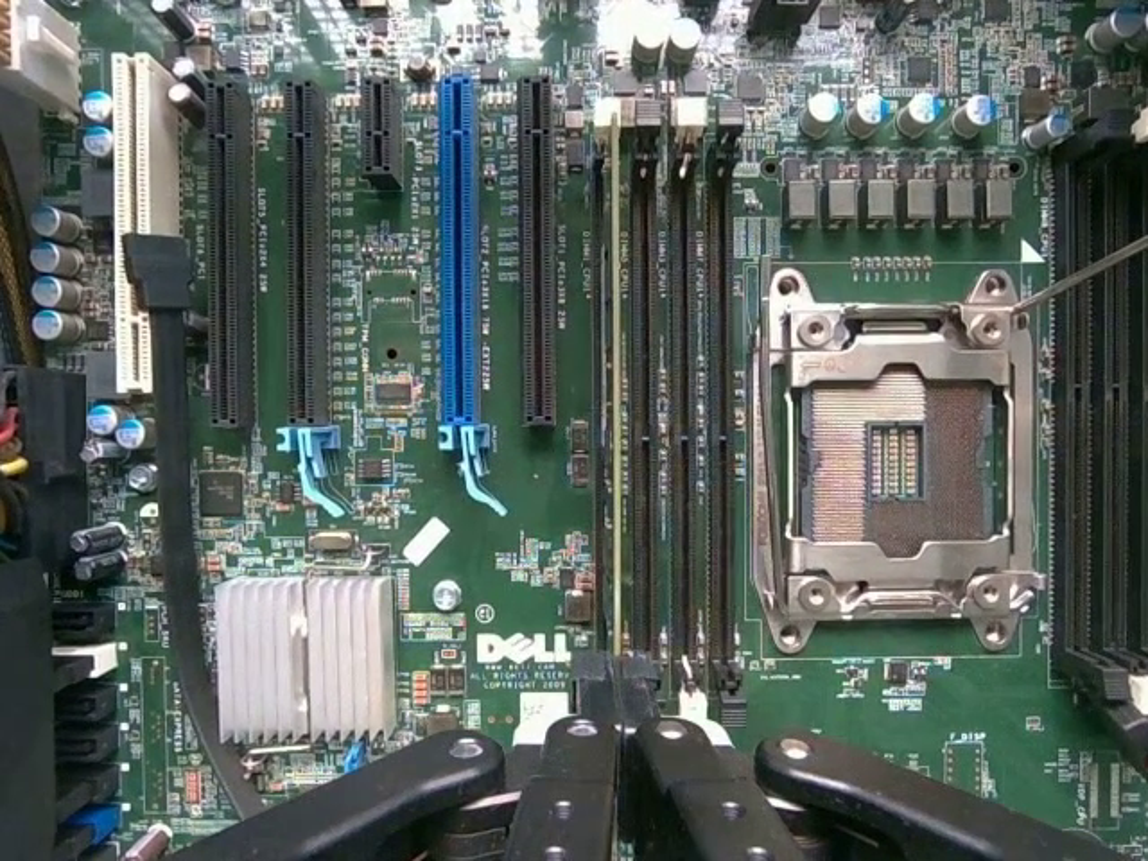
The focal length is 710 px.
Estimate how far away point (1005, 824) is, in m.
0.083
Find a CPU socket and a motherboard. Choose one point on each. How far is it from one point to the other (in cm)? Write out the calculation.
CPU socket: pixel (890, 422), depth ~ 18.7 cm
Motherboard: pixel (612, 327), depth ~ 18.4 cm
Offset in the image plane ~ 7.8 cm
Depth offset = 18.7 - 18.4 = 0.3 cm
Distance = sqrt(offset in the image plane**2 + depth offset**2) = sqrt(7.8**2 + 0.3**2) = 7.8 cm
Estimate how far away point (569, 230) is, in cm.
19.0
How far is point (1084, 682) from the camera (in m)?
0.182
